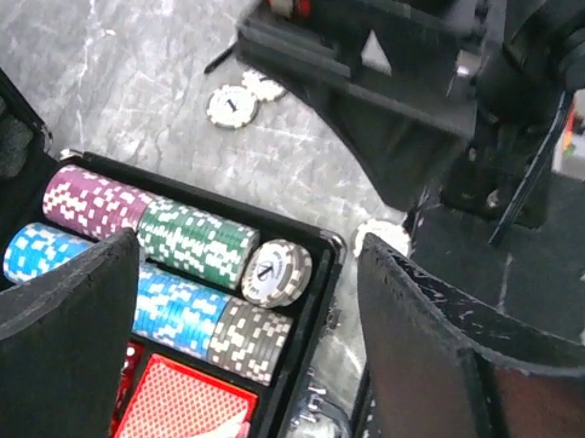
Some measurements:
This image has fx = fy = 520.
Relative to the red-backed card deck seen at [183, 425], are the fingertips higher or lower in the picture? higher
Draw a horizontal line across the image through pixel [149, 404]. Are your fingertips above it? yes
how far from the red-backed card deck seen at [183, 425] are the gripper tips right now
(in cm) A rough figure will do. 18
